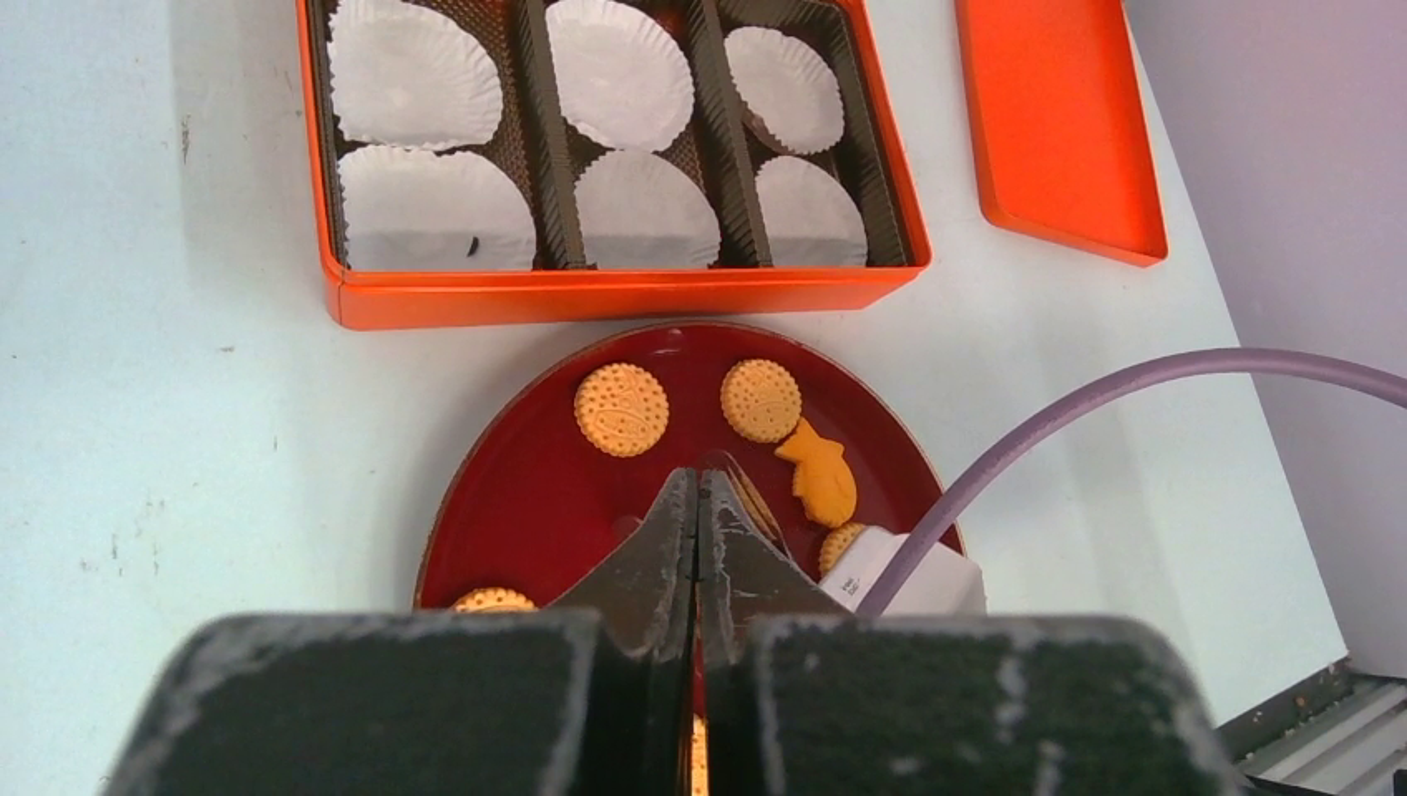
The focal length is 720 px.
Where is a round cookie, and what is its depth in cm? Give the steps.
Location: (623, 405)
Edge pixels: (589, 376), (654, 442)
Size in pixels = sqrt((654 - 589)**2 + (442 - 376)**2) = 93 px
Real size ~ 4.7 cm
Distance = focal length * real size / size in pixels = 720 * 4.7 / 93 = 36.4 cm
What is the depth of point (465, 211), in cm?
35.6
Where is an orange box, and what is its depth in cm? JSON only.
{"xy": [379, 299], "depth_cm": 29.8}
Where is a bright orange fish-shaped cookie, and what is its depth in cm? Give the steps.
Location: (823, 481)
Edge pixels: (798, 426), (843, 525)
Size in pixels = sqrt((843 - 798)**2 + (525 - 426)**2) = 109 px
Real size ~ 6.1 cm
Distance = focal length * real size / size in pixels = 720 * 6.1 / 109 = 40.3 cm
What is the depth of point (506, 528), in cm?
33.1
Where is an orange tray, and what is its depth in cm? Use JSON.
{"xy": [1067, 183], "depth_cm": 58.9}
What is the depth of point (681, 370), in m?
0.389
